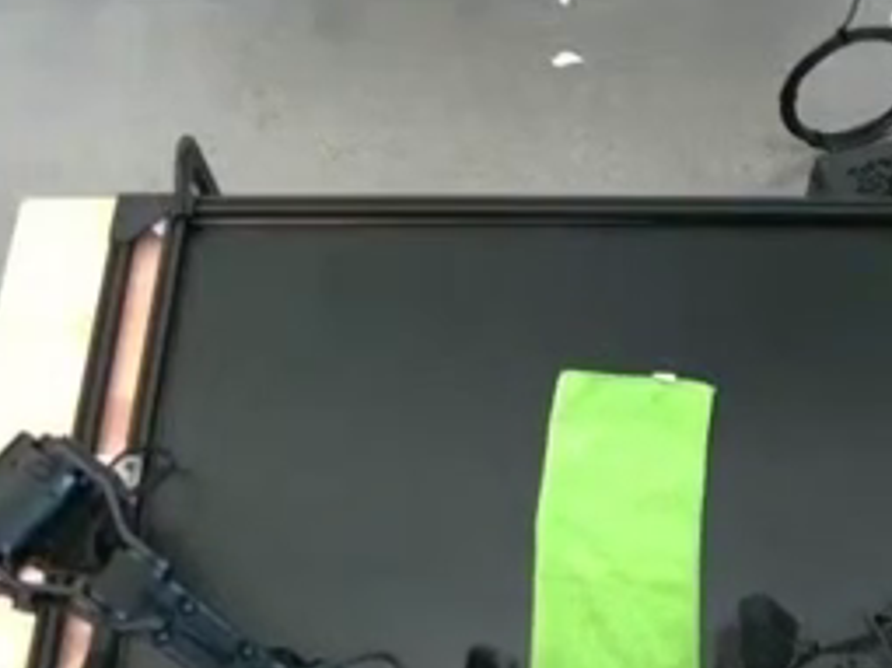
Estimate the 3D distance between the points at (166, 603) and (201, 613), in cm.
2.7
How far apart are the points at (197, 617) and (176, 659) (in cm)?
2.9
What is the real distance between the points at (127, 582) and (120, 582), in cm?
0.4
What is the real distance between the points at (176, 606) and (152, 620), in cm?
1.7
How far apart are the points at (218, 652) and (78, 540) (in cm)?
24.7
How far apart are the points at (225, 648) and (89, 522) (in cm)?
24.9
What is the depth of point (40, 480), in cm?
67.0
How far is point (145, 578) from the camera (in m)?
0.68
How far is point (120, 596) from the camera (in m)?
0.67
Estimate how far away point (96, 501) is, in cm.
90.9
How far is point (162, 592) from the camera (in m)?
0.69
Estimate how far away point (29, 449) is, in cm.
67.4
